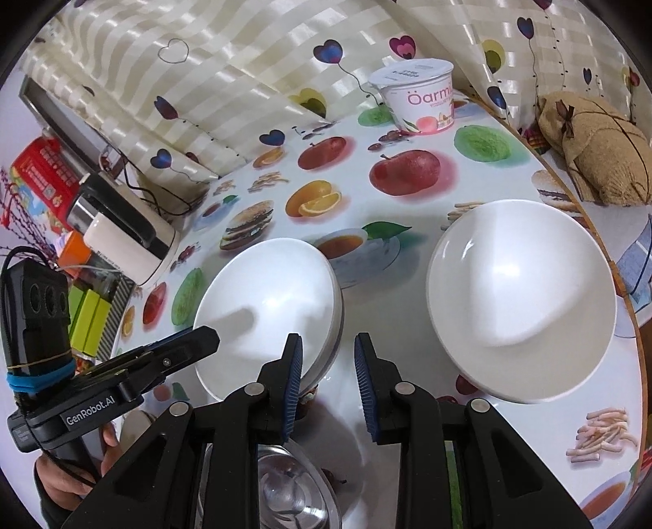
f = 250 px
[request] camera to the steel bowl at (294,488) distance pls
I need it in inches. Tell me briefly.
[reply] Its depth is about 5.4 inches.
[request] When you look at this picture and think about how far things are from the camera, which would you say is nearer, the surface at (123,213) or the yogurt tub at (420,96)? Tell me briefly.
[reply] Looks like the yogurt tub at (420,96).
[request] Tell me how far into the scene the surface at (362,343) sits, measured from the camera. I need it in inches. Tell me briefly.
[reply] The depth is 4.3 inches.
[request] Tell me the depth offset from the surface at (539,302) to the surface at (305,404). I need it in inches. Tell me briefly.
[reply] 2.1 inches more distance.
[request] The surface at (416,184) or the surface at (185,230): which one is nearer the camera? Tell me briefly.
[reply] The surface at (416,184) is nearer the lens.
